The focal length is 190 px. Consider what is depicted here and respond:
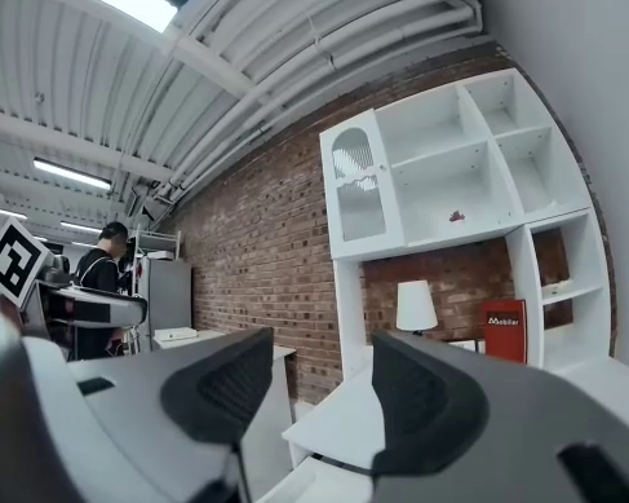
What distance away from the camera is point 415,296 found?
26.43 inches

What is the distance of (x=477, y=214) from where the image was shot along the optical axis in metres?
0.697

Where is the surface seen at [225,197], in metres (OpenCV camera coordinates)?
(-1.023, -0.605, 2.077)

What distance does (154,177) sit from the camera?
8.121 feet

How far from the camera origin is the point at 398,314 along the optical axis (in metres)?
0.715

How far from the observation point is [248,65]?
4.072 feet

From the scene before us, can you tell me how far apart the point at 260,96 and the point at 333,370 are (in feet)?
6.501

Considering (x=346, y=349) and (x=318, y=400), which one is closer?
(x=346, y=349)

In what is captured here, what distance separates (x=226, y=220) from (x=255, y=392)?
2142 millimetres

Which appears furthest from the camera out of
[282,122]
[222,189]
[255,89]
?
[222,189]

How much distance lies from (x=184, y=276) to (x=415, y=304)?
2502 mm

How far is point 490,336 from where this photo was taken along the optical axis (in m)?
0.586

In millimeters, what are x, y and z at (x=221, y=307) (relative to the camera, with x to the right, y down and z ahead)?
(-938, 571, 1867)

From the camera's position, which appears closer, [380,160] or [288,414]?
[380,160]

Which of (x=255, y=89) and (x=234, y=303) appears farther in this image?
(x=234, y=303)

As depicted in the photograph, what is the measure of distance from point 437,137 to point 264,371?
1.162 m

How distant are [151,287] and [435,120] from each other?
2.881m

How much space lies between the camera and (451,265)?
80.5cm

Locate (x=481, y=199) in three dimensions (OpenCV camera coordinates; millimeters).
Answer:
(742, -217, 686)

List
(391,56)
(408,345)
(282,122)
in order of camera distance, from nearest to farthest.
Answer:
1. (408,345)
2. (391,56)
3. (282,122)

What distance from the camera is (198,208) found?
2.520 metres

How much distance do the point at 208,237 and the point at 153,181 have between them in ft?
6.686

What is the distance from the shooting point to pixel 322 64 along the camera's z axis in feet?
3.463
